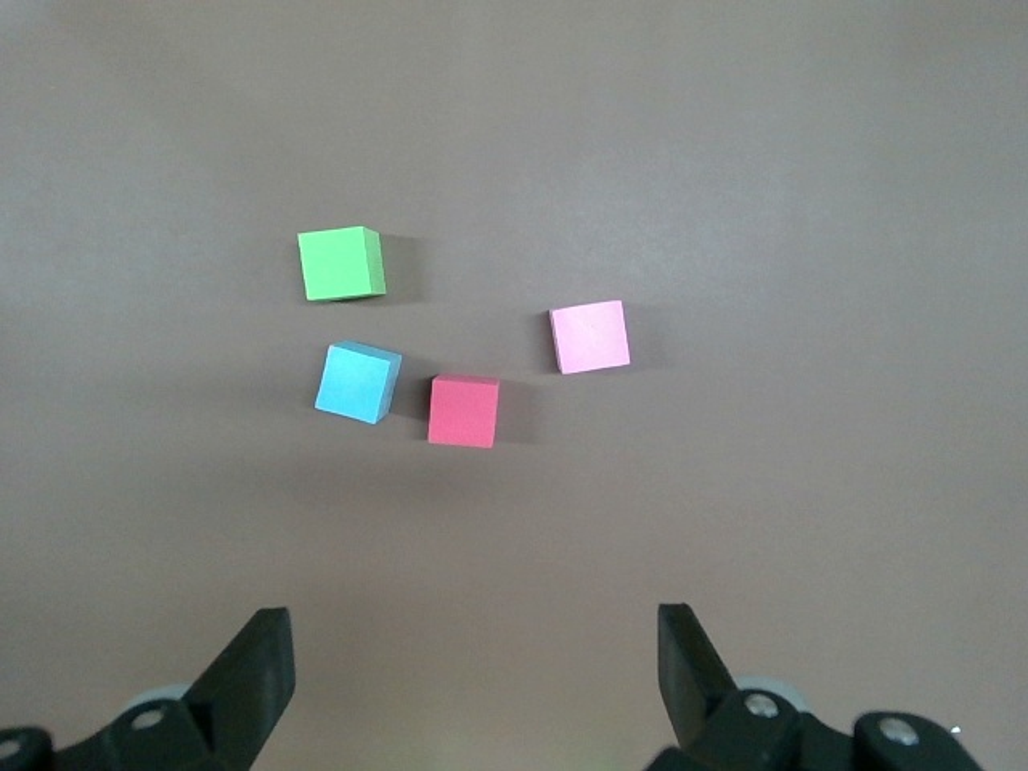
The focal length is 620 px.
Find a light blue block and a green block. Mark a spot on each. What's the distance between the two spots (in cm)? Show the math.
Light blue block: at (358, 381), depth ≈ 57.1 cm
Green block: at (341, 261), depth ≈ 55.3 cm
Gap across the image ≈ 10.8 cm
Depth gap = 57.1 - 55.3 = 1.8 cm
Distance = √(gap across the image² + depth gap²) = √(10.8² + 1.8²) = 10.9 cm
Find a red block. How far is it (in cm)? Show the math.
Location: (461, 413)
Edge pixels: (460, 444), (466, 376)
Apparent size = √((466 - 460)² + (444 - 376)²) = 68 px
True size ≈ 6.2 cm
Distance = focal length · true size / apparent size = 620 · 6.2 / 68 = 56.5 cm
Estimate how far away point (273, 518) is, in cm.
65.1
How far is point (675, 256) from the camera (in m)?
0.607
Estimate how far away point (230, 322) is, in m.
0.625
